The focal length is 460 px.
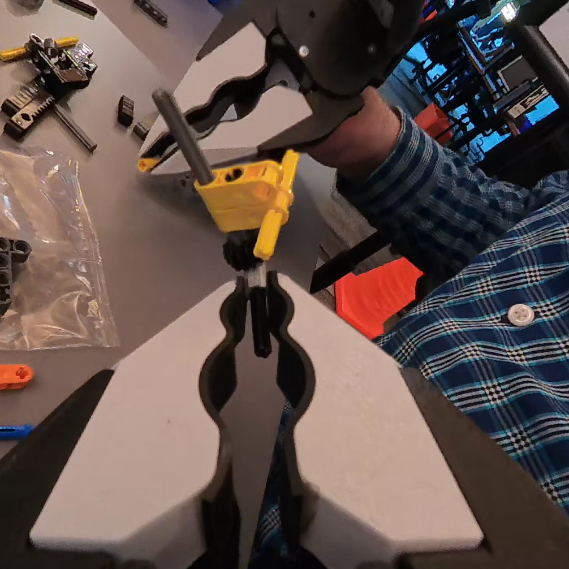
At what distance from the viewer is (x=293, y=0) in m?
0.29

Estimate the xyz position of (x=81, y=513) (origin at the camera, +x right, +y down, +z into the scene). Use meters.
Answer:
(-0.030, 0.034, 0.062)

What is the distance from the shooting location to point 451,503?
6.6 cm

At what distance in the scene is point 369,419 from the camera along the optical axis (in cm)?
8.2

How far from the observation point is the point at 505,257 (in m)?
0.27

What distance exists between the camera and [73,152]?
0.865 ft

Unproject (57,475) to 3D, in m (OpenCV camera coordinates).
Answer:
(-0.036, 0.031, 0.068)

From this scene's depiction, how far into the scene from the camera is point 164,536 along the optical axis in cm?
6.1

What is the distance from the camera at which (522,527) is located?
6.4 cm

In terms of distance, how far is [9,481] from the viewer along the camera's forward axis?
0.217 ft

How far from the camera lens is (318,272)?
738 millimetres

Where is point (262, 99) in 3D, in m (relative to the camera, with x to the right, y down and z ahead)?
(-0.014, -0.106, 0.281)
